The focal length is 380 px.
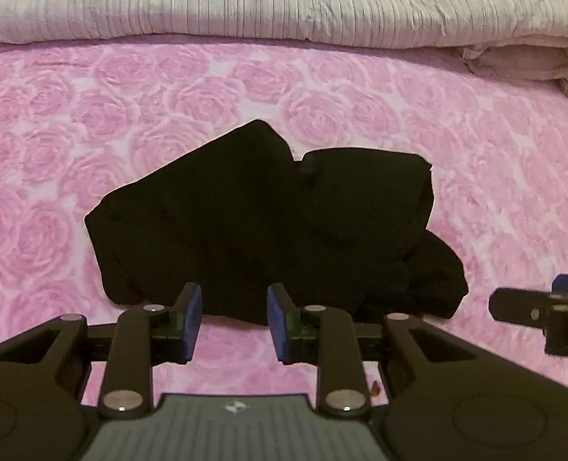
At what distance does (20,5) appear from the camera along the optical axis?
559 millimetres

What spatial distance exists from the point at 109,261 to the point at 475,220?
58.6cm

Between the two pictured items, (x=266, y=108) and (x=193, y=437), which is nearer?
(x=193, y=437)

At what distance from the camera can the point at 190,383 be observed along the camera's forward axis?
1.336 feet

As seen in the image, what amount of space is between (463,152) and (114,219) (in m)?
0.642

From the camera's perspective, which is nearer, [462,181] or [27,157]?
[27,157]

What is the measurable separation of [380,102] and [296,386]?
0.553 metres

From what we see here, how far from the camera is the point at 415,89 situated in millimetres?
757

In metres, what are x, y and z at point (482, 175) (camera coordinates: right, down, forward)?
(0.395, -0.099, 0.676)

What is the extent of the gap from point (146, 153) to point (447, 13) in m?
0.704

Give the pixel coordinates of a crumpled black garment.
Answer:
[268, 226]

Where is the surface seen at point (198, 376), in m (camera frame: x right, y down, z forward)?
(-0.095, 0.172, 0.414)

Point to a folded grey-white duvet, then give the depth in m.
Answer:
(242,2), 0.657 m

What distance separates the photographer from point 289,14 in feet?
2.241

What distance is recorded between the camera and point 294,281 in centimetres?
46.8

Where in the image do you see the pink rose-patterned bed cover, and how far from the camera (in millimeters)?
[12, 180], 485 millimeters

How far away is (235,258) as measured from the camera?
1.518 feet

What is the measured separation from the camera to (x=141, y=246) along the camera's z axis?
45.2 centimetres

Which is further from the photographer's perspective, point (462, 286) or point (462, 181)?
point (462, 181)

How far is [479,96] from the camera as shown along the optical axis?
2.634ft
